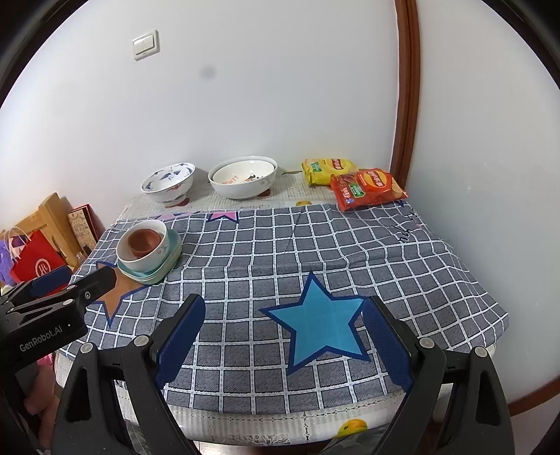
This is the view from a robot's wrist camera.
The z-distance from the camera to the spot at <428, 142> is 51.9 centimeters.
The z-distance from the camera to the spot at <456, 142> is 39.9 centimeters.
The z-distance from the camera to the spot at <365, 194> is 48.8 centimeters.
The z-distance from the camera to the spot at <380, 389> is 21.5 centimeters.
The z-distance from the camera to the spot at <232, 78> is 48.9 centimeters.
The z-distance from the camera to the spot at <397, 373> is 6.7 centimeters.
